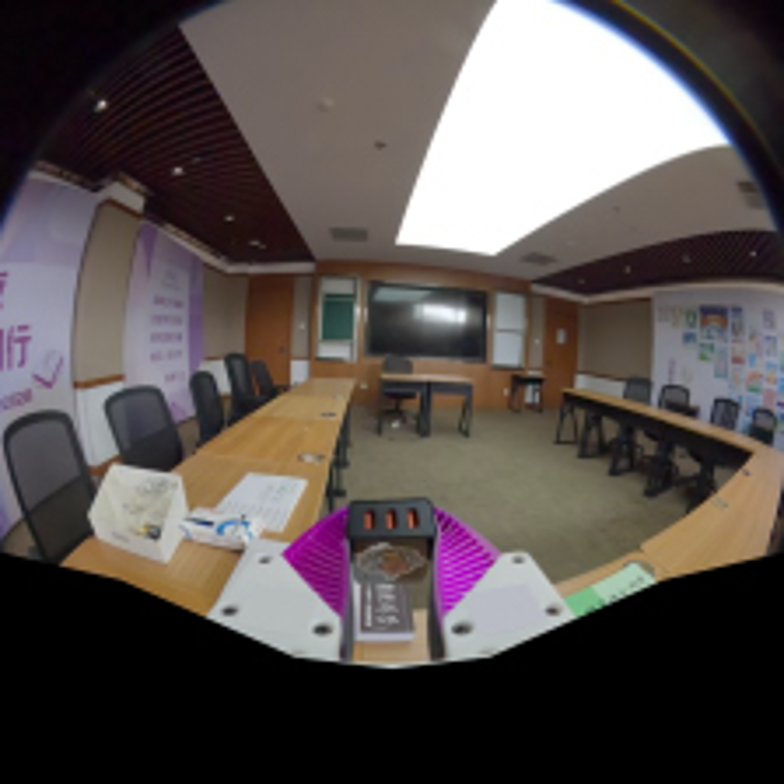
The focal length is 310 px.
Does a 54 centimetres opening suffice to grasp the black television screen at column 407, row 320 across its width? No.
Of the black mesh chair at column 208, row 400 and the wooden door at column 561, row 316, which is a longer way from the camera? The wooden door is the farther one.
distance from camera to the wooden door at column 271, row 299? The wooden door at column 271, row 299 sits about 535.9 centimetres away.
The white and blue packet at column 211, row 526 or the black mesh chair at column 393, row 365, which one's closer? The white and blue packet, it seems.
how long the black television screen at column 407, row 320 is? It comes to about 224.8 centimetres.
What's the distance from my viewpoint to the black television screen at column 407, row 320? It's roughly 557.2 centimetres from the lens.
